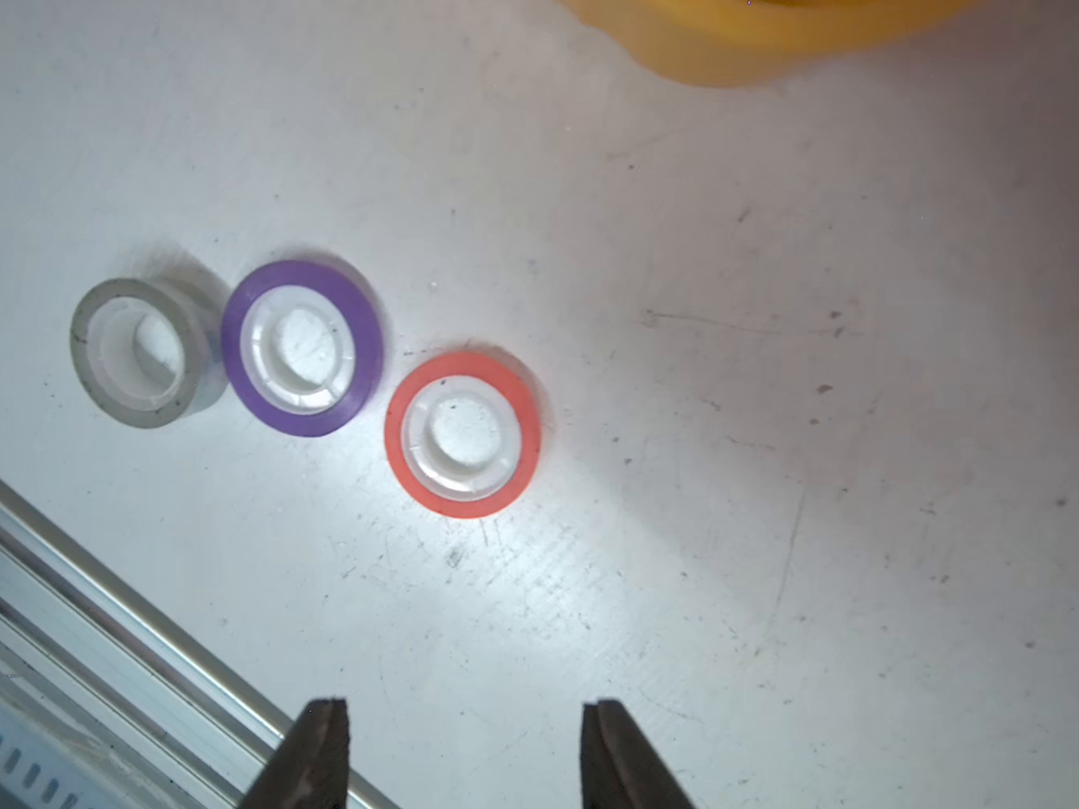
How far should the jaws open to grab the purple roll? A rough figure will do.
roughly 6 cm
